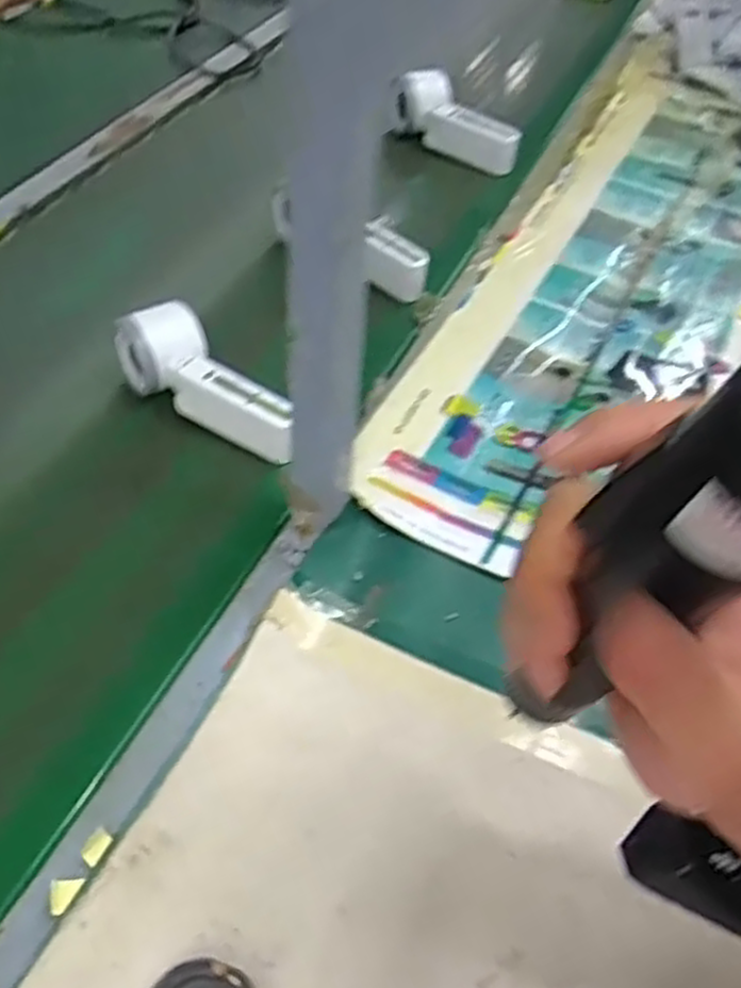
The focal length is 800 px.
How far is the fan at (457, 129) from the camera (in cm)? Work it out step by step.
Endpoints: (393, 88), (518, 150)
Real span ≈ 15.4 cm
Apparent span = √((518 − 393)² + (150 − 88)²) = 140 px
Depth = focal length × real span ÷ apparent span = 800 × 15.4 ÷ 140 = 88.0 cm
